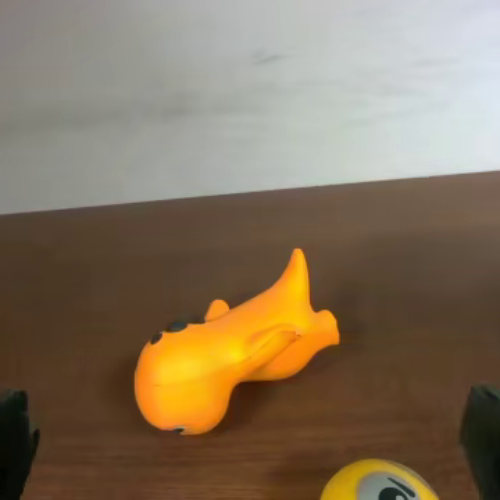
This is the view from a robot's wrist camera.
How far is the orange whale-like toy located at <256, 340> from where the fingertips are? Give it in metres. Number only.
0.189
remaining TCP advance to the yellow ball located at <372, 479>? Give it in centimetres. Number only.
6.0
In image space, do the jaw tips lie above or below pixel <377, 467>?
above
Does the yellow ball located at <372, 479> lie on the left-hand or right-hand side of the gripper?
right
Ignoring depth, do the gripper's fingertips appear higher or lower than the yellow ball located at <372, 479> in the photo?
higher
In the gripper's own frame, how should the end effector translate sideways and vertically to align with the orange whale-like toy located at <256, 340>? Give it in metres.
right: 0.002, down: 0.102
